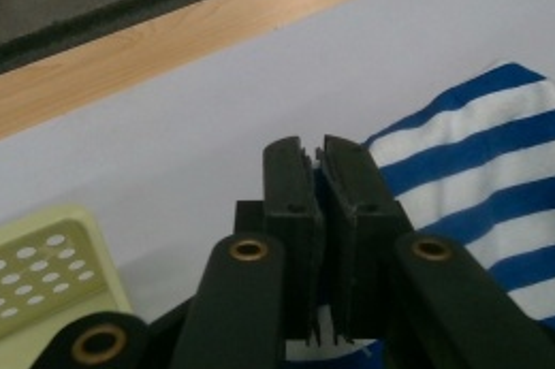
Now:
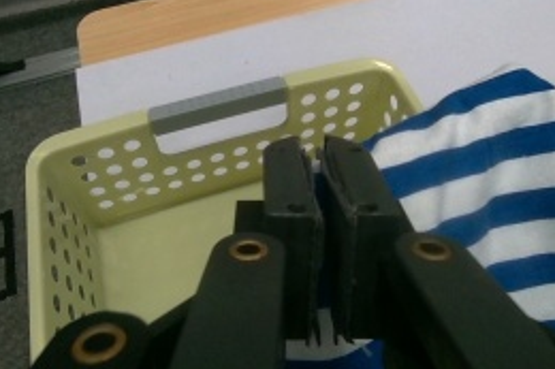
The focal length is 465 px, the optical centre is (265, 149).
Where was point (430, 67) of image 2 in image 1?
[200, 161]
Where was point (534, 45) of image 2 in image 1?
[311, 117]
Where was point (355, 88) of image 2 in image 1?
[58, 239]
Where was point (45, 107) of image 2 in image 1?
out of view
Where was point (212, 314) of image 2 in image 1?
on the gripper
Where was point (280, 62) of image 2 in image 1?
[33, 181]
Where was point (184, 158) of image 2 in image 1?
out of view
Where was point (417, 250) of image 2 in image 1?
on the gripper
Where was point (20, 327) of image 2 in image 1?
out of view
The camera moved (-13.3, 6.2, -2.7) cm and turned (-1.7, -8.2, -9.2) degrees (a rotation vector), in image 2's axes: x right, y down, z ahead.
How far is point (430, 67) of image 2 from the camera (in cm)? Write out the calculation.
In image 1: (200, 161)
Lens distortion: small
With the camera's turn undone = (200, 161) rotated by (1.7, 8.2, 9.2) degrees = (267, 142)
Disparity in x = 267 − 430 = -163 px
Pixels from centre = 267 − 265 = 2 px
Depth = (focal length × move right − pixels from centre × move ahead) ÷ disparity = (465 × (-13.3) − 2 × (-2.7)) ÷ (-163) = (-6184.5 − (-5.4)) ÷ (-163) = -6179.1 ÷ (-163) = 37.9 cm
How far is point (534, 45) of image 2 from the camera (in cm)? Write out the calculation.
In image 1: (311, 117)
Lens distortion: small
With the camera's turn undone = (311, 117) rotated by (1.7, 8.2, 9.2) degrees = (385, 116)
Disparity in x = 385 − 534 = -149 px
Pixels from centre = 385 − 265 = 120 px
Depth = (focal length × move right − pixels from centre × move ahead) ÷ disparity = (465 × (-13.3) − 120 × (-2.7)) ÷ (-149) = (-6184.5 − (-324)) ÷ (-149) = -5860.5 ÷ (-149) = 39.3 cm
